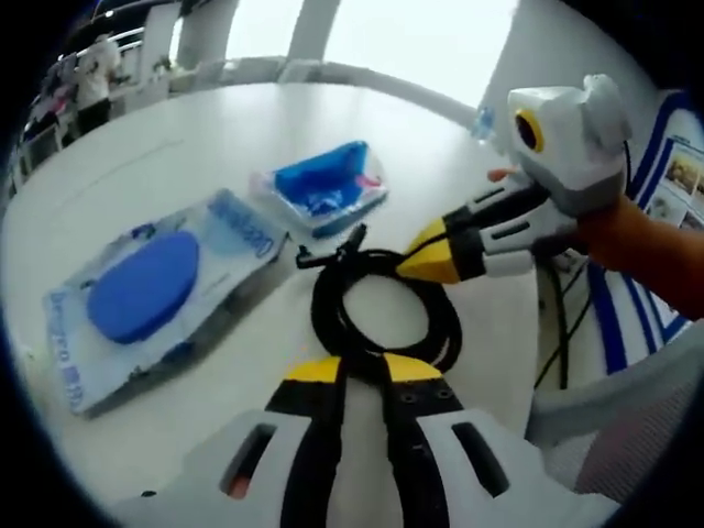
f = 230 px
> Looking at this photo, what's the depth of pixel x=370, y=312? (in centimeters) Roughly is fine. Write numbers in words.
Sixteen centimetres
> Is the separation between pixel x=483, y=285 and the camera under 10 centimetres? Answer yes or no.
No
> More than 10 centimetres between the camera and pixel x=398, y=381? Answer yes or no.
No
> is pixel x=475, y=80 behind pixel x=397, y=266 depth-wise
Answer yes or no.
Yes
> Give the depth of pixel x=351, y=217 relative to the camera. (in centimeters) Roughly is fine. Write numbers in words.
Twenty-two centimetres
